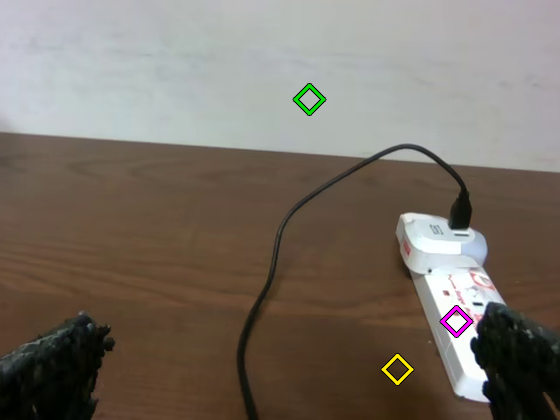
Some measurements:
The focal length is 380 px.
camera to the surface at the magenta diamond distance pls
From the lens, the surface at the magenta diamond is about 28.6 cm away.
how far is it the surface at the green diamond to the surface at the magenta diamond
As the crow flies, the surface at the green diamond to the surface at the magenta diamond is 38.8 cm.
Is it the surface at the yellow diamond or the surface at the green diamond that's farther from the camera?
Between the surface at the yellow diamond and the surface at the green diamond, the object deeper in the scene is the surface at the green diamond.
